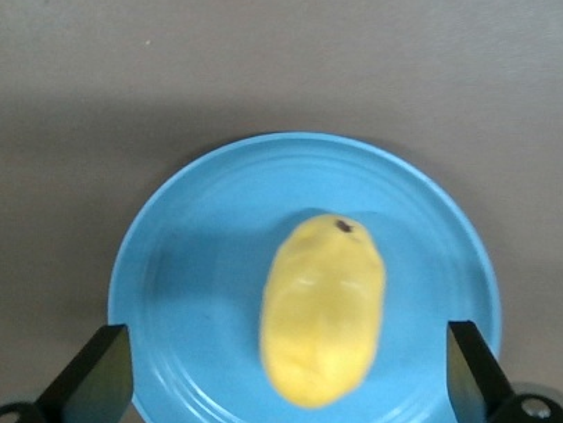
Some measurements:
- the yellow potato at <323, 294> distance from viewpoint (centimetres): 22.5
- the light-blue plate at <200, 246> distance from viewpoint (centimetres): 28.5
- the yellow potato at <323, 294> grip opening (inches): 2.0
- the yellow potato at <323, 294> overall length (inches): 3.3
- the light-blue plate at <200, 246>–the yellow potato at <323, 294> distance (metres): 0.089
